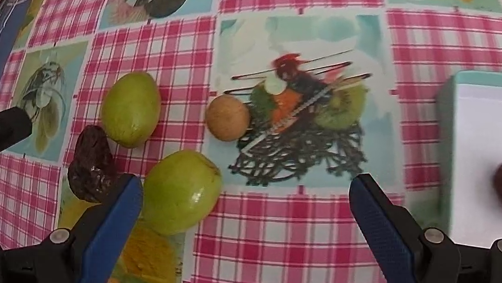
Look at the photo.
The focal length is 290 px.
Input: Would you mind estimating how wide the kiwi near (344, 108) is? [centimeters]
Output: Around 2.2 cm across.
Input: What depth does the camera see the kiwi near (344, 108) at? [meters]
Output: The kiwi near (344, 108) sits about 0.166 m away.
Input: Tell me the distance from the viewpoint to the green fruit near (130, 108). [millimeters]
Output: Roughly 162 mm from the viewpoint.
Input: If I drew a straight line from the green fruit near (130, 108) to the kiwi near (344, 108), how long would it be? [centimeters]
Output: About 12.9 cm.
